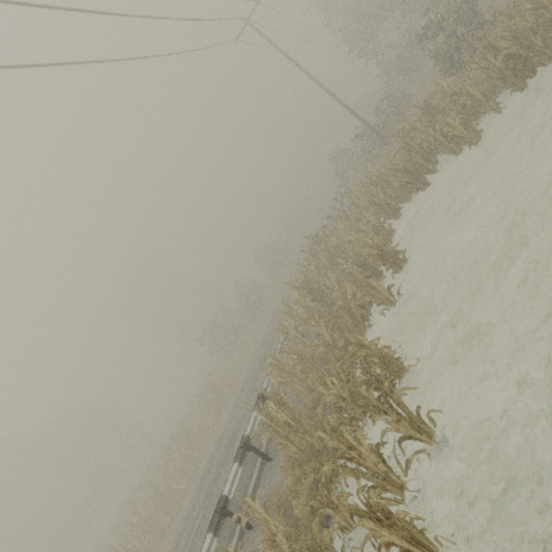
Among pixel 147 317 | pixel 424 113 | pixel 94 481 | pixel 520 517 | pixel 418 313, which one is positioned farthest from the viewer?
pixel 147 317

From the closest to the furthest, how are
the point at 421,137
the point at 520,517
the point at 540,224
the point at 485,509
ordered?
the point at 520,517 < the point at 485,509 < the point at 540,224 < the point at 421,137

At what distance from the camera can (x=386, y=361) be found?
29.8 ft

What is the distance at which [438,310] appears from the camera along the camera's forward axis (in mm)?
10778

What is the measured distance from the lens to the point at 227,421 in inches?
843

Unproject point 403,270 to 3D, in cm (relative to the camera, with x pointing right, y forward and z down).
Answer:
(366, 1306, -20)

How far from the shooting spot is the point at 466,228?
12.2 metres

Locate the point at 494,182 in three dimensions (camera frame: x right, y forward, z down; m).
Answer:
(5.81, 12.04, -2.53)

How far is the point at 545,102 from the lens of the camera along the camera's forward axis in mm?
11639

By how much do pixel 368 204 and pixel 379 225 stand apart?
58.7 inches

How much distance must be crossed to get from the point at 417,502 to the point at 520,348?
2.89m

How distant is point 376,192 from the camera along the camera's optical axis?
17.8 m

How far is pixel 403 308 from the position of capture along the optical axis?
11.9m

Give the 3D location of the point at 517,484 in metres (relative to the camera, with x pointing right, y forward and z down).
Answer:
(3.04, 5.88, 2.61)

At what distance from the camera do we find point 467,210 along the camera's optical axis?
12.6 m

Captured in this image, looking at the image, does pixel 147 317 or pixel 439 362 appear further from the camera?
pixel 147 317

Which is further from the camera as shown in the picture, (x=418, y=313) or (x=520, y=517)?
(x=418, y=313)

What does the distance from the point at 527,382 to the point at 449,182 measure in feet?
31.6

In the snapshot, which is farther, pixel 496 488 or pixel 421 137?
pixel 421 137
